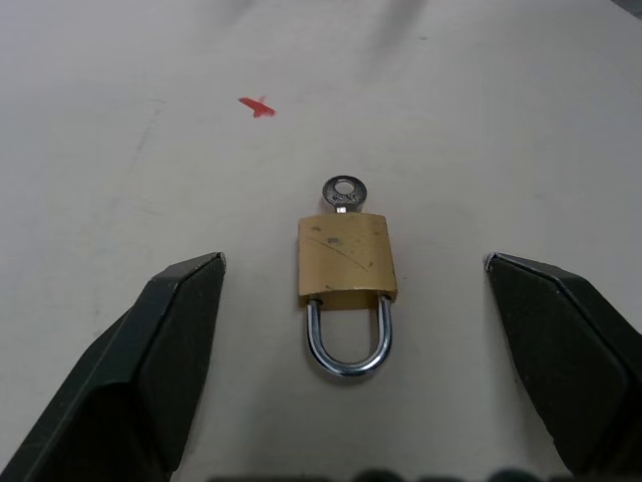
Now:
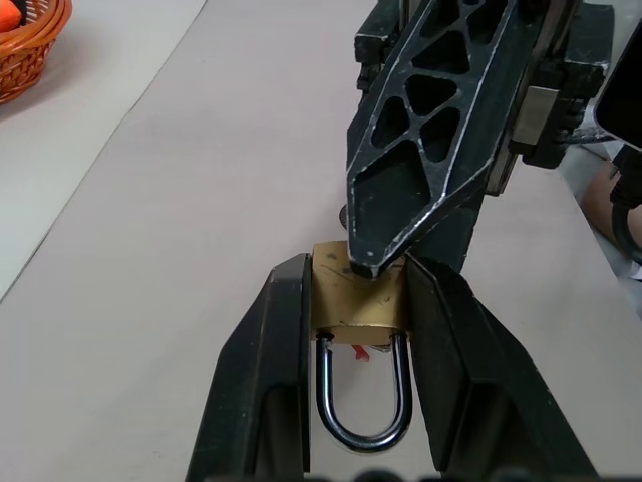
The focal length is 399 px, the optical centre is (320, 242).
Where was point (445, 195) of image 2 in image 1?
moved
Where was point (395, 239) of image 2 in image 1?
moved
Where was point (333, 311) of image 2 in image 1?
moved
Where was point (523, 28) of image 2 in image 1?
moved
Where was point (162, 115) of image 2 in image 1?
out of view
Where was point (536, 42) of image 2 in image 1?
moved
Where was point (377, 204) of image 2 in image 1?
moved
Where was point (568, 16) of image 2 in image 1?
moved
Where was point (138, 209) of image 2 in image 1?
out of view
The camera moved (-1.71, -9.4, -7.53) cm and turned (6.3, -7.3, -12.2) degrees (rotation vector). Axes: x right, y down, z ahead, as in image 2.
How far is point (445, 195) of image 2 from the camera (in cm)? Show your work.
Match in image 1: it moved, so can't triangulate
Depth by eye: about 6.5 cm
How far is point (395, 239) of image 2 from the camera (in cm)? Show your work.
Match in image 1: it moved, so can't triangulate
Depth by eye: about 6.8 cm
